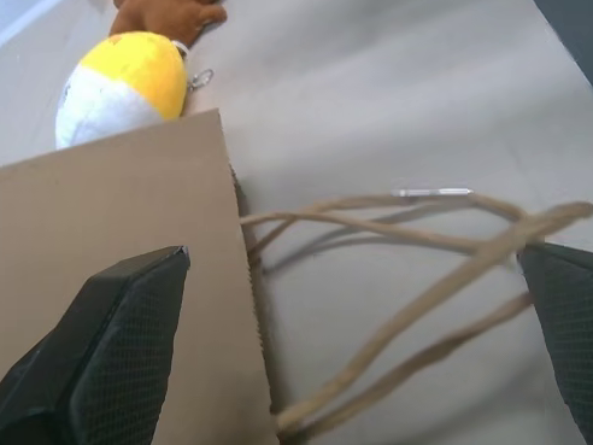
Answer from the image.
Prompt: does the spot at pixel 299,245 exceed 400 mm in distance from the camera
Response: No.

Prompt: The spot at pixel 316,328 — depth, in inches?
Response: 6.1 in.

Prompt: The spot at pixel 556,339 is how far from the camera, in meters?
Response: 0.086 m.

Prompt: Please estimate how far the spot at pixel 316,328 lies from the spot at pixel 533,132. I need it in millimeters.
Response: 97 mm.

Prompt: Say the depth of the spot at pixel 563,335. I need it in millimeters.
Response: 84 mm.

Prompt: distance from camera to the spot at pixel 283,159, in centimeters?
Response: 21.6 cm.

